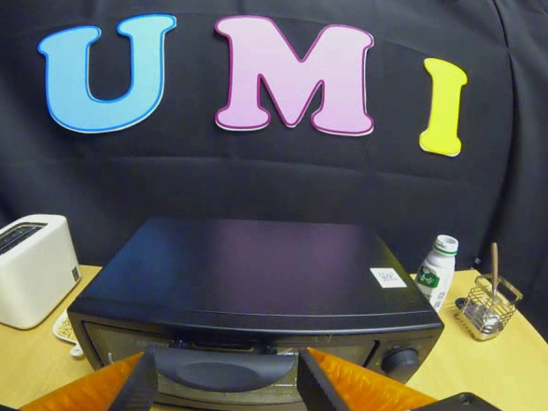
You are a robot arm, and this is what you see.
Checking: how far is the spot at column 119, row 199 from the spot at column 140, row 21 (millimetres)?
About 490 millimeters apart.
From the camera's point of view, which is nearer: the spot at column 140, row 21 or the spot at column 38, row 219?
Should be the spot at column 38, row 219.
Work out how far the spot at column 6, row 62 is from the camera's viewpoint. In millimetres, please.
Estimated at 430 millimeters.
